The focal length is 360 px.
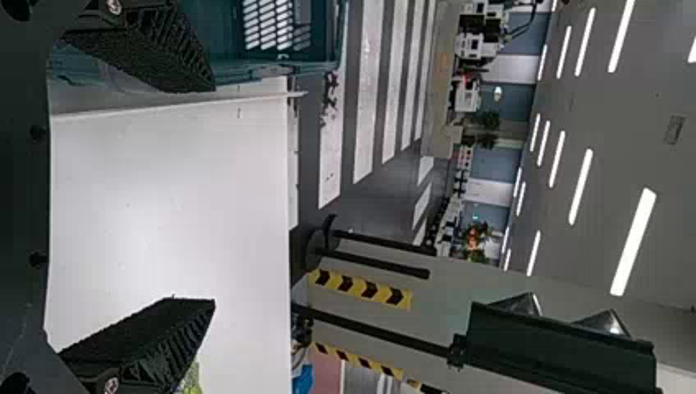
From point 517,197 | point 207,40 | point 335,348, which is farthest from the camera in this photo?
point 517,197

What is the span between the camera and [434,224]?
10.60m

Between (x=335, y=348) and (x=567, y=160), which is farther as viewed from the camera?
(x=567, y=160)

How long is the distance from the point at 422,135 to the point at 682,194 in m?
4.05

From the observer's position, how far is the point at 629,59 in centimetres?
460.1

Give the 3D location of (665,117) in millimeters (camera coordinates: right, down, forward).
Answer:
(3076, -757, 3419)

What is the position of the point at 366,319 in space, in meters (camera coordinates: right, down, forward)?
(0.141, 0.932, 2.673)

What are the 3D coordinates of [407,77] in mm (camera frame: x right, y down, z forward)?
(785, -1546, 4675)

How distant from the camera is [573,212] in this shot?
581.7 cm

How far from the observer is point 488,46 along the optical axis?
28.597 ft

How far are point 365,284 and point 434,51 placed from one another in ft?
16.48

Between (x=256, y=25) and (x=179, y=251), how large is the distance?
329 millimetres

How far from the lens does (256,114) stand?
57.8 centimetres

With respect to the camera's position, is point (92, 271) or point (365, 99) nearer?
point (92, 271)

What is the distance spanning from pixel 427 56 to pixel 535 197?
5.80 metres

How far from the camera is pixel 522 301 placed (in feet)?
5.80

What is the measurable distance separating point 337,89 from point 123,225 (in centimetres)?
246.0

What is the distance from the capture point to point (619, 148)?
439.5 centimetres

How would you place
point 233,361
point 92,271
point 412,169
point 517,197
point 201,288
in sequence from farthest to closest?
point 517,197 → point 412,169 → point 233,361 → point 201,288 → point 92,271

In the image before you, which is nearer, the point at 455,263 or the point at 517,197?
the point at 455,263

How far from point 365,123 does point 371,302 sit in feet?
5.50

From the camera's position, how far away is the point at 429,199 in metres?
9.02

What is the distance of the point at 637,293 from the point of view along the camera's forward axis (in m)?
3.33
